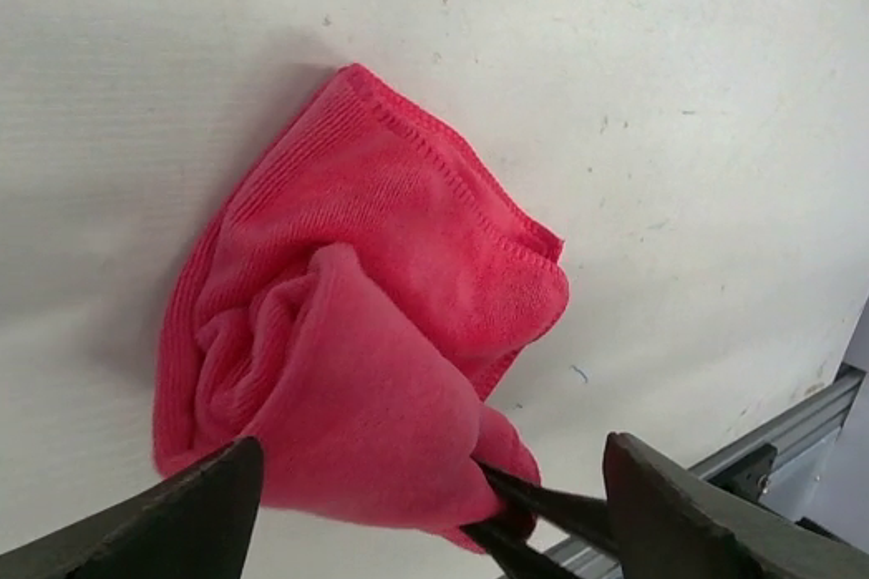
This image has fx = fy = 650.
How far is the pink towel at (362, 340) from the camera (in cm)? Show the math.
Real size ≈ 13.0 cm
Endpoints: (327, 517), (411, 104)
Size in the image = √((411 - 327)² + (517 - 104)²) = 421 px
Distance from the camera = focal length × real size / size in the image = 650 × 13.0 / 421 = 20.1 cm
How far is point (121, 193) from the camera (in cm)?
17.3
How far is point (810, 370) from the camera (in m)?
0.62
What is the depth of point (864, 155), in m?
0.48
